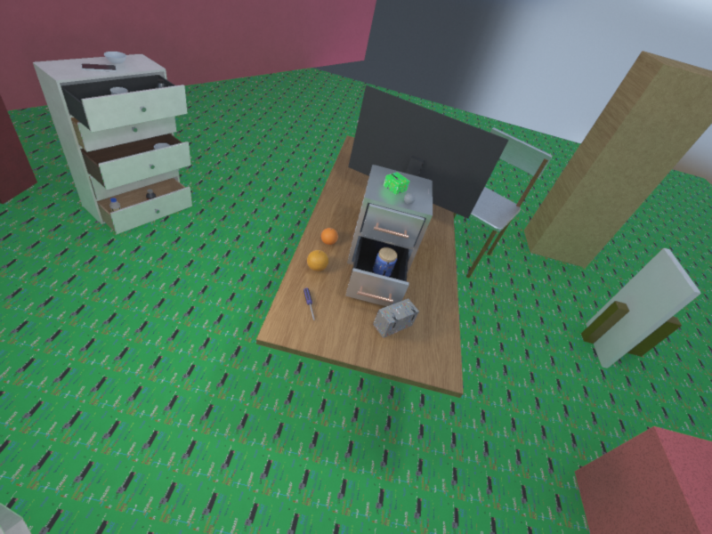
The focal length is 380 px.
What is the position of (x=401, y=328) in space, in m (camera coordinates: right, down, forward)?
(0.156, 0.211, 1.286)

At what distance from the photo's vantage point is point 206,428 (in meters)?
1.60

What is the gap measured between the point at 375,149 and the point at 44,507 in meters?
1.84

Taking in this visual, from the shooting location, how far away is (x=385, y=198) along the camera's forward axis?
1.29 metres

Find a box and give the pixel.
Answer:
(395, 318)

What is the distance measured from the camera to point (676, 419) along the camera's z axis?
2.16 metres

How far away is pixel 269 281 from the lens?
2.26 m

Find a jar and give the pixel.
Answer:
(384,262)

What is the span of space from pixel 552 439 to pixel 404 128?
1681 mm

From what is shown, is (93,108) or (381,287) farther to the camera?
(93,108)

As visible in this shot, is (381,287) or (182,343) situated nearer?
(381,287)

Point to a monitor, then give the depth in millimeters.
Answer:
[425,149], 1604 millimeters

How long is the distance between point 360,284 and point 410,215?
28.8 cm

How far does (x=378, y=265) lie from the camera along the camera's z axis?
1.40 meters

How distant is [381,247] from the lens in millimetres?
1473

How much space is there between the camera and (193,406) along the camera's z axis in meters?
1.65

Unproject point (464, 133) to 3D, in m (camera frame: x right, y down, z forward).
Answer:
(0.432, -0.531, 1.504)

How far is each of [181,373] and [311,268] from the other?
0.89m

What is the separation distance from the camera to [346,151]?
214.3 cm

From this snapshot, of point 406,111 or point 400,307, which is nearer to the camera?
point 400,307
